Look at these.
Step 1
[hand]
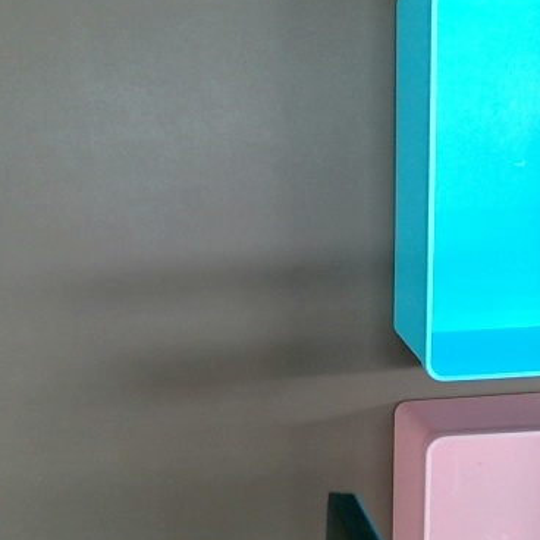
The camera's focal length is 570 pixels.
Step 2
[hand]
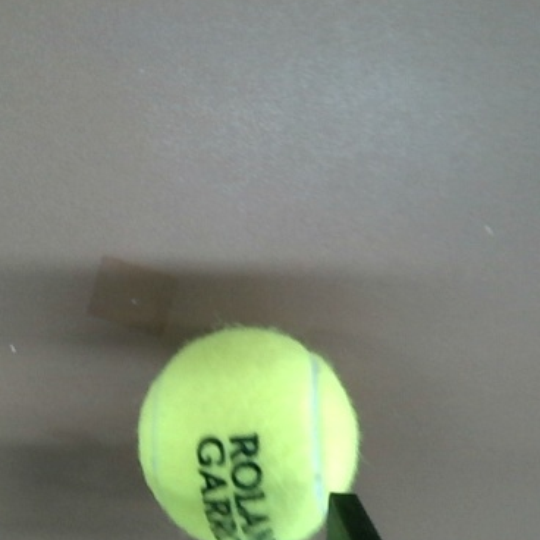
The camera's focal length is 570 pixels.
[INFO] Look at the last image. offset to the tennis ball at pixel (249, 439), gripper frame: Right by 2.3 cm, up by 2.4 cm and back by 1.0 cm
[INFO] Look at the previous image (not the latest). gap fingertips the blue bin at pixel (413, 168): 38.1 cm
